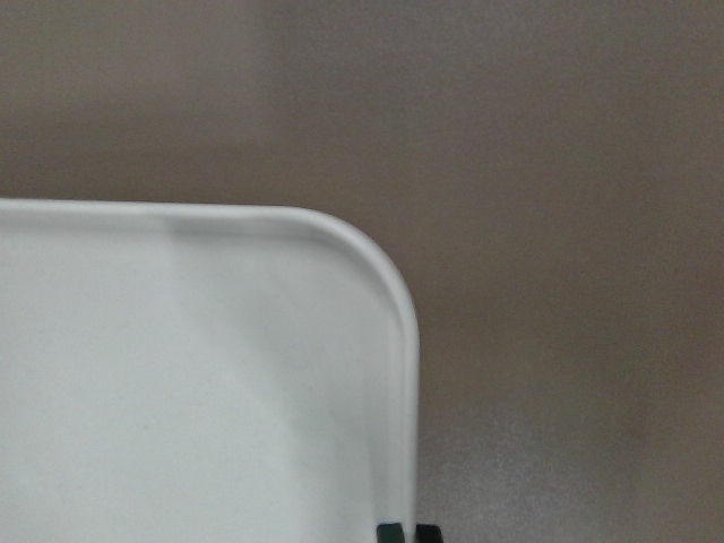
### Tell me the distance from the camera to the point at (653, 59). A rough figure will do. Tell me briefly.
6 inches.

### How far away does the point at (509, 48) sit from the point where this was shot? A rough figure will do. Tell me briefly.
6 inches.

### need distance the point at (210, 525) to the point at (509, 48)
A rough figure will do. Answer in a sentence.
I get 8 inches.

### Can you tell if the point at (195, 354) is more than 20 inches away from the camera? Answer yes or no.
No.

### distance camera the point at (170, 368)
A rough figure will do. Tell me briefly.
Around 8 inches.

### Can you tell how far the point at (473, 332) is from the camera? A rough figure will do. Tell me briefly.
7 inches or so.

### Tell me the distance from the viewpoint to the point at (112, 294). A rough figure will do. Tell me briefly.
About 8 inches.

